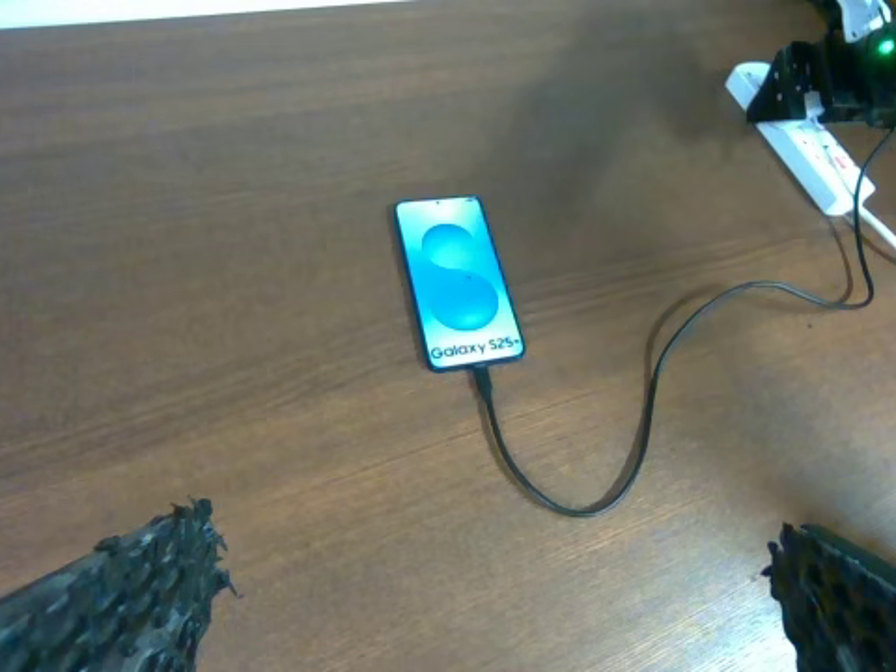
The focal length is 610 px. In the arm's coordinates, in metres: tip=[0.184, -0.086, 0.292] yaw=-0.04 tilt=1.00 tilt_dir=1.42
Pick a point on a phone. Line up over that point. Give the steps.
Phone: pixel (471, 333)
Where the gripper would land: (404, 657)
Error right in the image ≈ 0.029 m
Error up in the image ≈ 0.220 m
Image right, in the arm's axes = (cos(yaw), sin(yaw)) = (cos(-0.04), sin(-0.04)) = (0.999, -0.040)
Image up, in the arm's axes = (-sin(yaw), cos(yaw)) = (0.040, 0.999)
Move = error right × image right + error up × image up = 0.029 × (0.999, -0.040) + 0.220 × (0.040, 0.999) = (0.038, 0.219) m
New position = tip + move = (0.184, -0.086) + (0.038, 0.219) = (0.222, 0.133) m
Length of the move = √(0.038² + 0.219²) = 0.222 m
Already lined up (within 0.02 m)? 0.222 ≥ 0.02, so no
